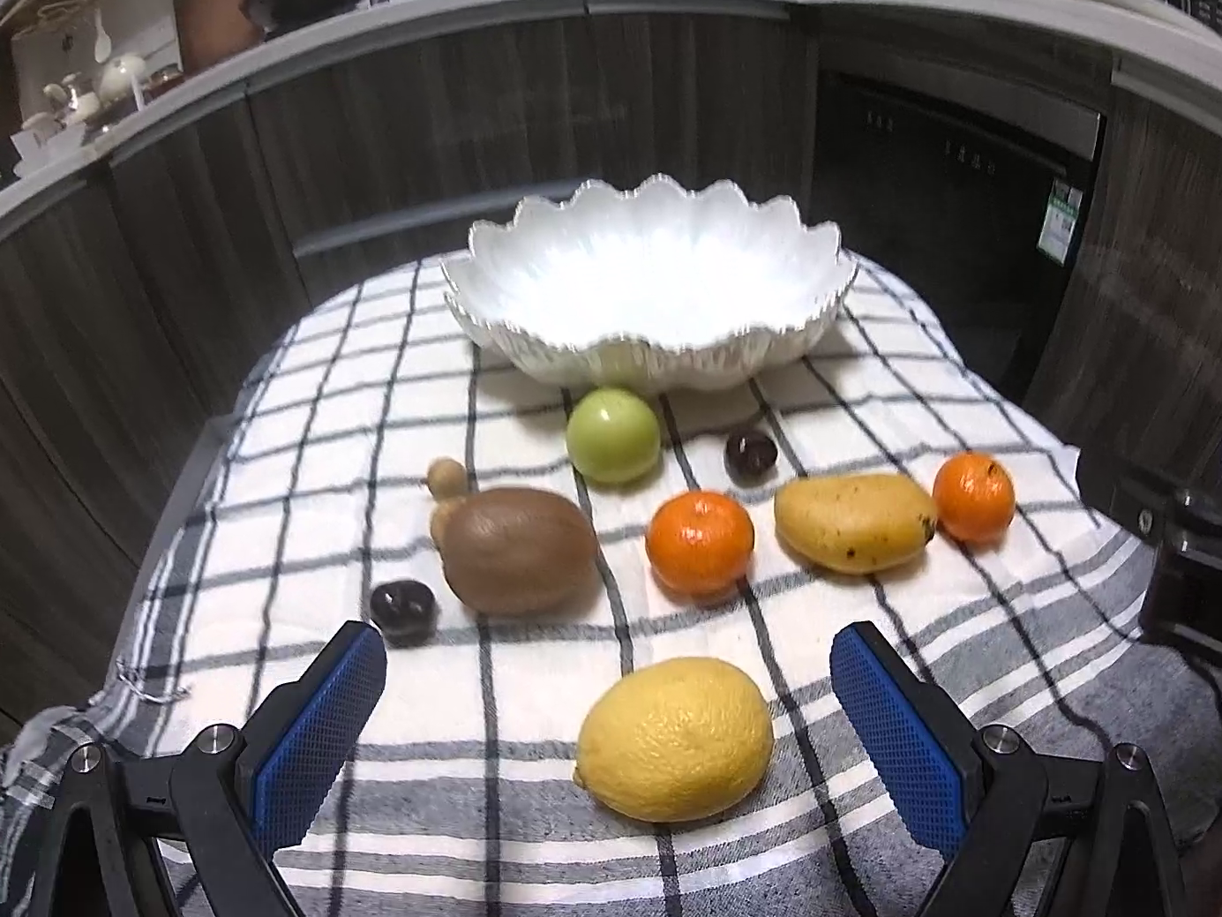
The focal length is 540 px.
Input: Looking at the green apple, would the white scalloped bowl at (655, 287) have to come closer to the camera or go farther from it to end up there?
Output: Closer
Input: Using the white scalloped bowl at (655, 287) as the baseline, is the lemon closer to the camera or farther from it?
Output: Closer
Input: Suppose the fingers open to 10cm. Is the green apple too wide to slip between them? Return a boolean.
Output: False
Input: In the image, is the green apple up or down from the lemon?
Output: Up
Input: Which direction on screen, down or up, brings the green apple to the white scalloped bowl at (655, 287)?
Output: Up
